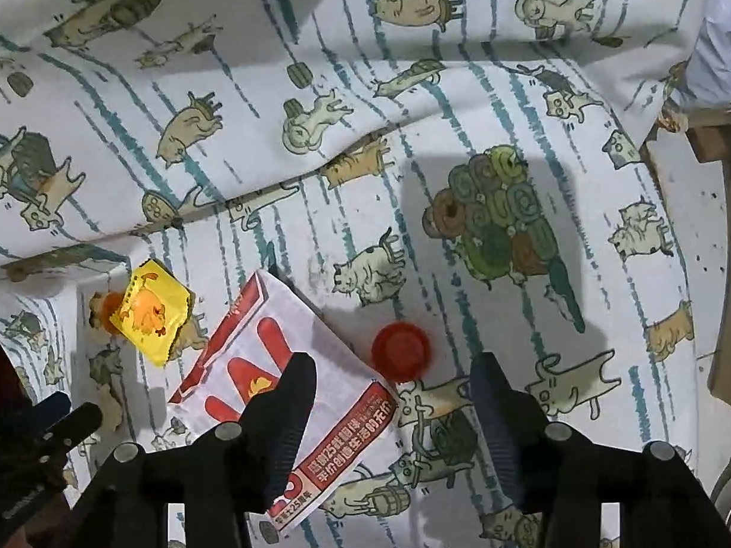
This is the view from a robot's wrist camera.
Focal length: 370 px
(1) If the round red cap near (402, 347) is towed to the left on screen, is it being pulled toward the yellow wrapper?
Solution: Yes.
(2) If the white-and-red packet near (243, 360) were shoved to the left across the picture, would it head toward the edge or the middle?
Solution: The edge.
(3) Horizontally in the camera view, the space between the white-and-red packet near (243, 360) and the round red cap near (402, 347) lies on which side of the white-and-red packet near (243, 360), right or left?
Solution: Right.
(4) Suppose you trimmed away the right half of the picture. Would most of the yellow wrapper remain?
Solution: Yes.
